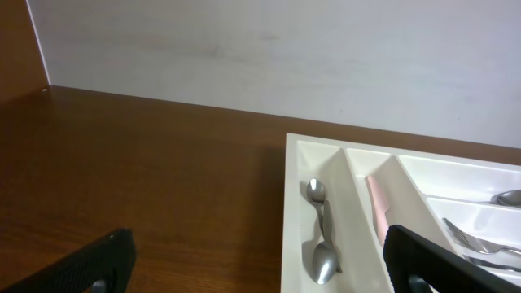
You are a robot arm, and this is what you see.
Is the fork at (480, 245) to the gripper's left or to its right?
right
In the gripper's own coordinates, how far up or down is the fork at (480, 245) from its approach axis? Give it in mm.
down by 182
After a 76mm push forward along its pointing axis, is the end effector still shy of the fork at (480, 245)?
yes
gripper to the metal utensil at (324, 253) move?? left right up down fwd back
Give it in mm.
right by 66, down by 149, forward by 128
